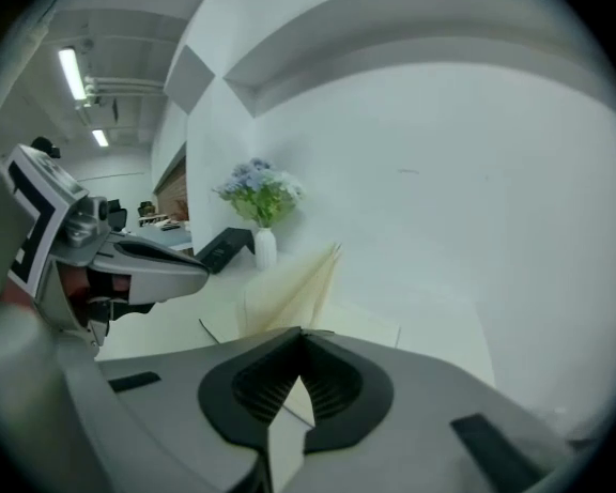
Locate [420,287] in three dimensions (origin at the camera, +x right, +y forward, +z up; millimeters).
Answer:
(280, 351, -100)

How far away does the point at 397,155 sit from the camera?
0.32 metres

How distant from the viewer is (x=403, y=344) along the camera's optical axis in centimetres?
21.8

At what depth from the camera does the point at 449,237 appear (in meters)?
0.29

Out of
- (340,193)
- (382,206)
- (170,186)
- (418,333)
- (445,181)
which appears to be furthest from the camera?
(170,186)

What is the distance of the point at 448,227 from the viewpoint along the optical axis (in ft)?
0.95

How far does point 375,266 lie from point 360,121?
0.38 metres

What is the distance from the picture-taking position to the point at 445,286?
0.31 m

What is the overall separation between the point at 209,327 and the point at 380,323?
30.6 cm

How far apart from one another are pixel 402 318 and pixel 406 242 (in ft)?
0.57

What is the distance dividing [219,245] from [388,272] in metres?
0.50

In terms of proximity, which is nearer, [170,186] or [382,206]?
[382,206]

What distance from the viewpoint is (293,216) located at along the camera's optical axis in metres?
0.54

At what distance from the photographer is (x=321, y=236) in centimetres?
49.6

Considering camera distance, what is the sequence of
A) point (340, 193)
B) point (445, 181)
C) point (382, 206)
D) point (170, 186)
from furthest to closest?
point (170, 186) > point (340, 193) > point (382, 206) > point (445, 181)

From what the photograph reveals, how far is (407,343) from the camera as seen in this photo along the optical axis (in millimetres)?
220

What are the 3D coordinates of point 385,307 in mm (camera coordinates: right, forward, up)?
(163, 309, -127)

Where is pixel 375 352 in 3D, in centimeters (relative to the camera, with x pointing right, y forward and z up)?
(3.4, 6.8, -5.2)

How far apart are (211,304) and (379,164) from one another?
19.49 inches

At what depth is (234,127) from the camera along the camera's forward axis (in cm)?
51.5

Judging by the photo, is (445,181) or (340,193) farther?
(340,193)

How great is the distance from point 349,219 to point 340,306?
0.23 metres
